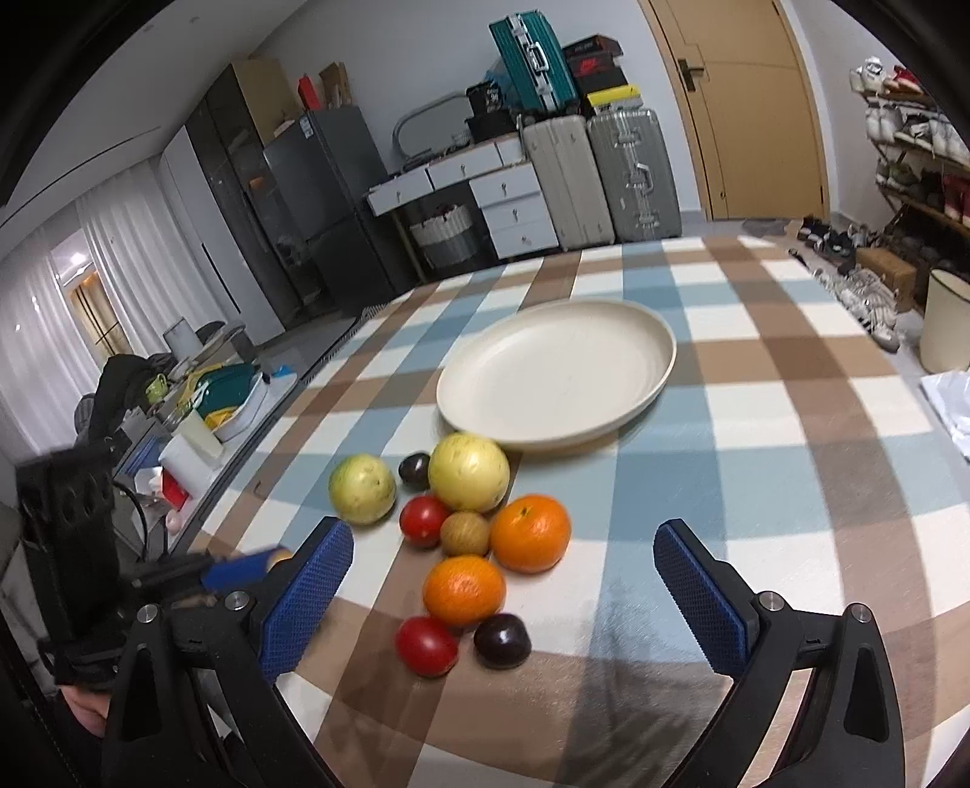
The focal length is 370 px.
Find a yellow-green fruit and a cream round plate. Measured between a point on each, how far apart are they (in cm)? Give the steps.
Yellow-green fruit: pixel (470, 466), depth ≈ 20.7 cm
Cream round plate: pixel (557, 373), depth ≈ 31.2 cm
Gap across the image ≈ 9.2 cm
Depth gap = 31.2 - 20.7 = 10.5 cm
Distance = √(gap across the image² + depth gap²) = √(9.2² + 10.5²) = 14.0 cm
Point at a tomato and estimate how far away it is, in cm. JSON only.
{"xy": [425, 647], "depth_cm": 14.7}
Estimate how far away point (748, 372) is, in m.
0.24
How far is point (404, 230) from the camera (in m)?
2.04
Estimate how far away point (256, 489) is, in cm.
34.3
